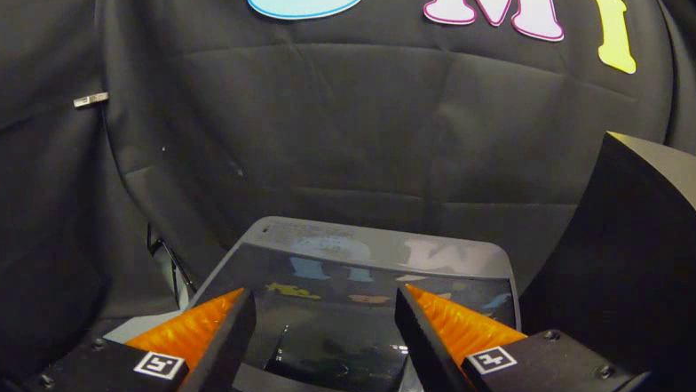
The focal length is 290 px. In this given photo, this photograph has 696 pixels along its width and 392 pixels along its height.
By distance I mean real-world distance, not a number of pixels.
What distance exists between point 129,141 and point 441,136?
2.733 ft

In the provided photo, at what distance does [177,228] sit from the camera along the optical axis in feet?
2.665

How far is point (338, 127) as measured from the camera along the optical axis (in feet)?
2.004

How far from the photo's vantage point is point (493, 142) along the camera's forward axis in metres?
0.595

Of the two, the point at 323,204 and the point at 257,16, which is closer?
the point at 257,16

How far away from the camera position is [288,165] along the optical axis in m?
0.665

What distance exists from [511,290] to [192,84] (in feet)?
2.483

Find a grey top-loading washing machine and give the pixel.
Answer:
[372, 247]

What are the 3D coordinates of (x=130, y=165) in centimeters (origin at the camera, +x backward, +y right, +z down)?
(-67.8, -63.8, -9.2)

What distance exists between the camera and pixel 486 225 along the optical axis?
70.1 centimetres

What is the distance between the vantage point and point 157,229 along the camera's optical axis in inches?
31.44

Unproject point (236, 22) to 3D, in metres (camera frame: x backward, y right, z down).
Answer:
(-0.497, -0.240, -0.435)

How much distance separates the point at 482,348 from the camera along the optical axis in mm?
87

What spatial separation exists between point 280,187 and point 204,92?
32.5 cm

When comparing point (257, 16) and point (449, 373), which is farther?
point (257, 16)

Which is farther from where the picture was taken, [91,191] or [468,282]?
[91,191]

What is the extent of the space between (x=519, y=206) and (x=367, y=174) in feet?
1.356

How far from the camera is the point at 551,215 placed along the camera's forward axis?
2.190ft
